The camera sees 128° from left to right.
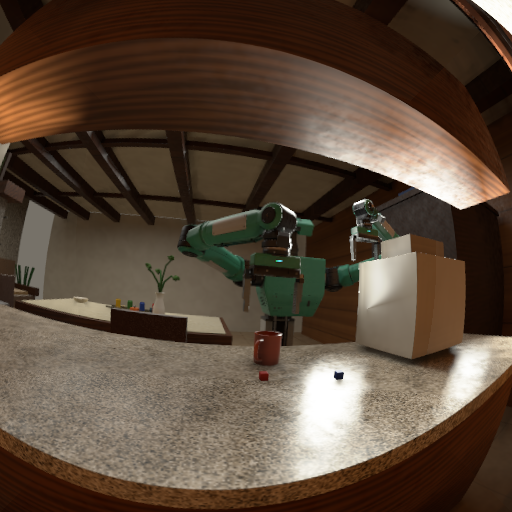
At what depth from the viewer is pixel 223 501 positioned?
0.453 feet

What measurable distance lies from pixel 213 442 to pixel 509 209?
9.452 ft

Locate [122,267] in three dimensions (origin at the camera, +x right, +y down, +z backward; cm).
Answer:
(-371.6, 32.0, -565.0)

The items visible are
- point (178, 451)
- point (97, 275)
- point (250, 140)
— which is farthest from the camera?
point (97, 275)

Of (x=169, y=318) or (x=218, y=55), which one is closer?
(x=218, y=55)

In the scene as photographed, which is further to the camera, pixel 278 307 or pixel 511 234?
pixel 511 234

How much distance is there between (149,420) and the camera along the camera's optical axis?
25.2 cm

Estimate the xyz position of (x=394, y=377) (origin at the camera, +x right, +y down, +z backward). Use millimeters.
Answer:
(348, 306, -448)

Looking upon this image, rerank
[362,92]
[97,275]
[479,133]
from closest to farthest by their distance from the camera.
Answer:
1. [362,92]
2. [479,133]
3. [97,275]

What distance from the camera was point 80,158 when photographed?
2771mm

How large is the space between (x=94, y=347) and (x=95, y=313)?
1660 mm

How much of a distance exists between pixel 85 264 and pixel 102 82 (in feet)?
22.425

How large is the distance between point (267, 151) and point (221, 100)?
8.136 feet

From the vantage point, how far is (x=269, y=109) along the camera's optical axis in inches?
19.89

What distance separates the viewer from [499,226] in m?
1.385

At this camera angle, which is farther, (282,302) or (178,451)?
(282,302)

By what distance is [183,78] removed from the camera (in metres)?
0.396

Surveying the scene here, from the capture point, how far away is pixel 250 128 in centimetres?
58.9

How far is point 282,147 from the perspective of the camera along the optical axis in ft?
7.804

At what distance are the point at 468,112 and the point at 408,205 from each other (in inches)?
39.95

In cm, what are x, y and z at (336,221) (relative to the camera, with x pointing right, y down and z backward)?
(182.0, -78.0, -493.7)

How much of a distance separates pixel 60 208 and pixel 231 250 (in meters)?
5.440

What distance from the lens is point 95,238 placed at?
555.7 cm
